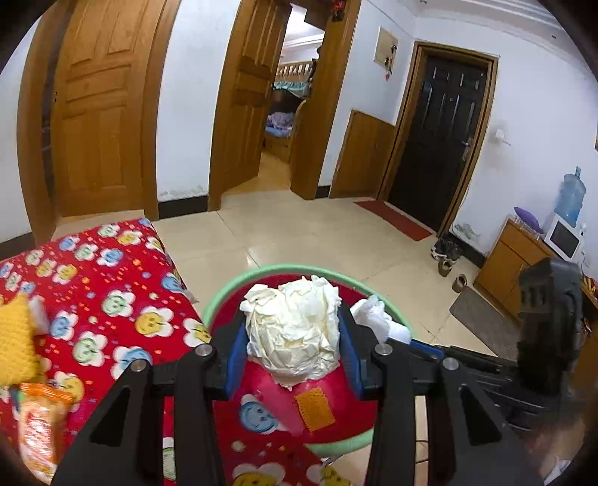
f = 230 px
Depth comparison of the surface at (x=221, y=384) and the surface at (x=113, y=295): the farther is the surface at (x=113, y=295).
Measured from the camera, the farther of the surface at (x=389, y=195) and the surface at (x=322, y=194) is the surface at (x=389, y=195).
Seen from the camera, the surface at (x=345, y=200) lies further off than the surface at (x=195, y=289) by about 128.0 cm.
The surface at (x=182, y=95) appears at a camera distance of 97.1 cm.
